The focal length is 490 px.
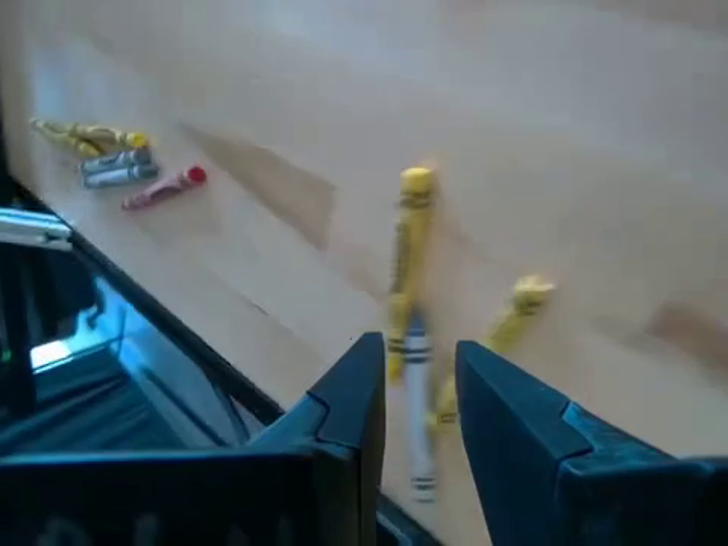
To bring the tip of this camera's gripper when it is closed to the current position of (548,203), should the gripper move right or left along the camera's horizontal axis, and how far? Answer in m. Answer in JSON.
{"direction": "right", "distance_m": 0.043}

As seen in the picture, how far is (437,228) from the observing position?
0.183 metres

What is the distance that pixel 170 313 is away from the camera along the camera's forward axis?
1.067 feet

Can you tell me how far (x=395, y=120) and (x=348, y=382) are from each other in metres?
0.126

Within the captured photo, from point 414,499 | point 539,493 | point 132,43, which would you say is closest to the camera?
point 539,493

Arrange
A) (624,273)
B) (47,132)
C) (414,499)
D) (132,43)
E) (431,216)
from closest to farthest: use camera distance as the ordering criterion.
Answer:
(624,273), (431,216), (414,499), (132,43), (47,132)

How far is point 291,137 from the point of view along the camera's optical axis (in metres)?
0.217

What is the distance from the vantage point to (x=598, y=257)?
0.489ft

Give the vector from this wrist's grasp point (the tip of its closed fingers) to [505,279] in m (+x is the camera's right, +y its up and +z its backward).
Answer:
(0.034, 0.016, -0.062)

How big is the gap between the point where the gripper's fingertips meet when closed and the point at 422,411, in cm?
11.1

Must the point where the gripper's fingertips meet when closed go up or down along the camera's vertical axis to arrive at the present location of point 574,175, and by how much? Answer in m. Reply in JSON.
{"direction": "up", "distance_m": 0.048}

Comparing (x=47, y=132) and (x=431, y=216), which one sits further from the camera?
(x=47, y=132)

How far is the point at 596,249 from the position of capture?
0.488 feet

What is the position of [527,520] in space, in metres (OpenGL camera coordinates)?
(0.023, -0.035, -0.068)

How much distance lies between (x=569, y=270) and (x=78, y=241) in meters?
0.368

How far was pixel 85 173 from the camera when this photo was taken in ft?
1.100

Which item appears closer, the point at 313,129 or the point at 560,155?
the point at 560,155

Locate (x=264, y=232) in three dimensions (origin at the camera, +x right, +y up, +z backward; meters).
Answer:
(-0.049, 0.020, -0.245)

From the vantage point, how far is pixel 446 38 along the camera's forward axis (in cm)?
16.1

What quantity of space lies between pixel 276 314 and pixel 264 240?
1.54 inches

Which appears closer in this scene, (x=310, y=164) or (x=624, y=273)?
(x=624, y=273)

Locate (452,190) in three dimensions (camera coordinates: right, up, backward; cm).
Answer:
(3.2, 2.9, -17.4)

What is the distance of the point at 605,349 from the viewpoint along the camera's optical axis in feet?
0.509

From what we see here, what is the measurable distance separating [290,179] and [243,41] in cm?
6.4

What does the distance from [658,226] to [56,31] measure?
1.198 ft

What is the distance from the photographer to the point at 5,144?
1.403 ft

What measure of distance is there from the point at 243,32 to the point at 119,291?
0.734ft
